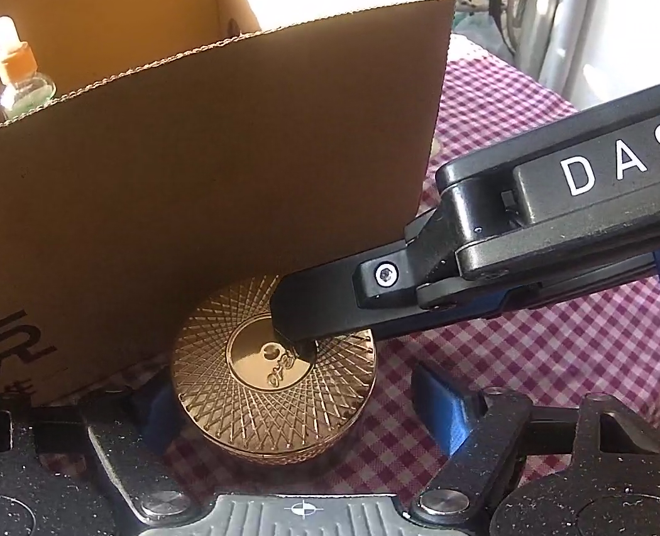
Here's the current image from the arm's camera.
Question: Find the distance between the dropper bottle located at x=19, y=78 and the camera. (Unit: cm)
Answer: 17.5cm.

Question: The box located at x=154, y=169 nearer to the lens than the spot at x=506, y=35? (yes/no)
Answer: Yes.

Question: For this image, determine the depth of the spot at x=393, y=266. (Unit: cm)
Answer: 10.0cm.

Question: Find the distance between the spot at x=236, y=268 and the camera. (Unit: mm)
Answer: 149mm.

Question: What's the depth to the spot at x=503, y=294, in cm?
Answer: 12.9cm.

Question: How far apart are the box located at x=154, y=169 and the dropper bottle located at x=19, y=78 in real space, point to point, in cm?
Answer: 14.3cm.

